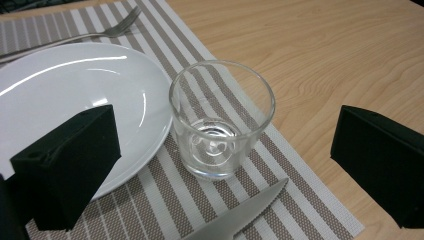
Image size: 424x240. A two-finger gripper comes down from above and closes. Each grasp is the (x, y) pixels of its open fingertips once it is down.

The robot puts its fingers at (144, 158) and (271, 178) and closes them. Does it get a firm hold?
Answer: No

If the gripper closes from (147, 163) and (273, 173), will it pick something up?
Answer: No

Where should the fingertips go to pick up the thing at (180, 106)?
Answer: [[163, 108], [273, 130]]

